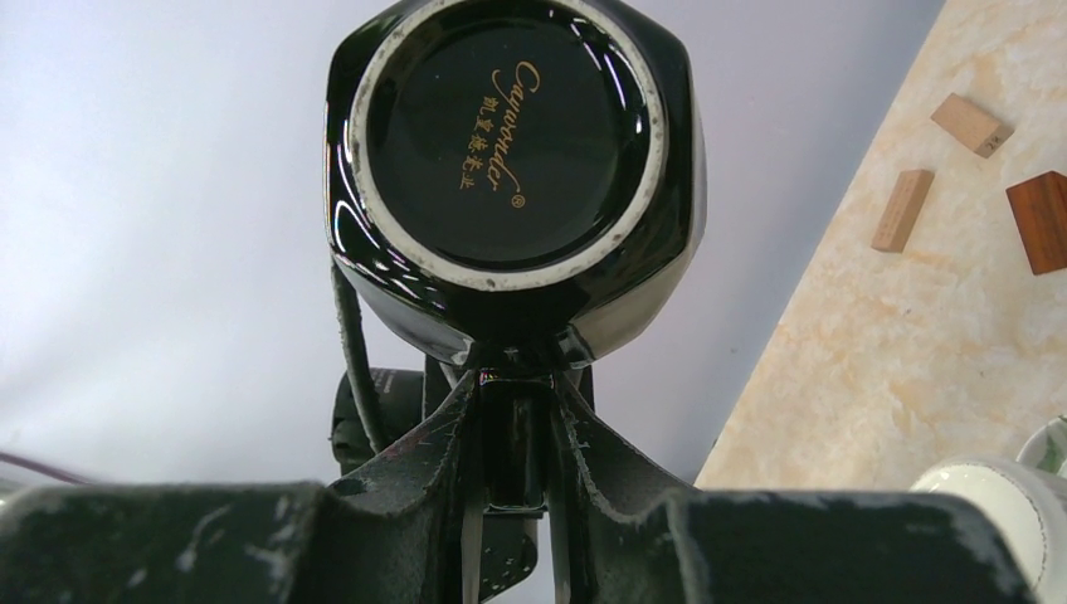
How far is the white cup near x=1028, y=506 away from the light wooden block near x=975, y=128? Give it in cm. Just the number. 33.9
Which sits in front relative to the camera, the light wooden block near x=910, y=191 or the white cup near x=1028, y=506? white cup
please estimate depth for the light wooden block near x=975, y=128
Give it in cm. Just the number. 43.9
